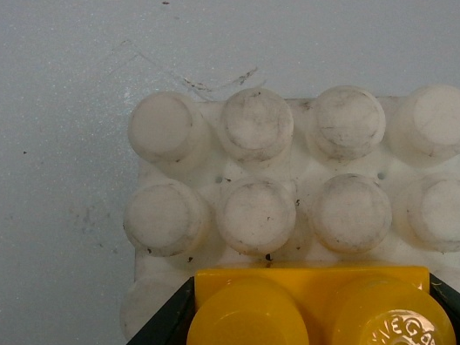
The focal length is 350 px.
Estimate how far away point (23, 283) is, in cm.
15.0
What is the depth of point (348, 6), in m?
0.161
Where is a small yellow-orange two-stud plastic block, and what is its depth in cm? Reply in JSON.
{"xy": [363, 329], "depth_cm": 6.9}
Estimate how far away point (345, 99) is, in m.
0.109
